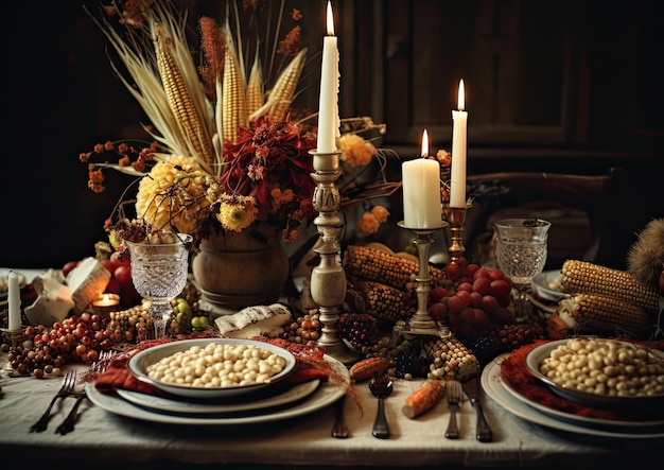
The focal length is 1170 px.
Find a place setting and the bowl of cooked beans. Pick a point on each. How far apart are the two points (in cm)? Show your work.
Place setting: at (215, 395), depth ≈ 120.8 cm
Bowl of cooked beans: at (212, 367), depth ≈ 125.4 cm
Offset across the image ≈ 2.5 cm
Depth offset = 125.4 - 120.8 = 4.6 cm
Total distance = √(offset across the image² + depth offset²) = √(2.5² + 4.6²) = 5.2 cm
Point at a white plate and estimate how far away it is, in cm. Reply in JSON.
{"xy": [292, 412], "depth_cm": 121.3}
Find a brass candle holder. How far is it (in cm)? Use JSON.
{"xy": [329, 255], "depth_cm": 141.3}
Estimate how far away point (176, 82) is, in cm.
160.0
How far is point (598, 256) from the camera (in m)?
1.920
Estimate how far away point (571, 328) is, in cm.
145.7
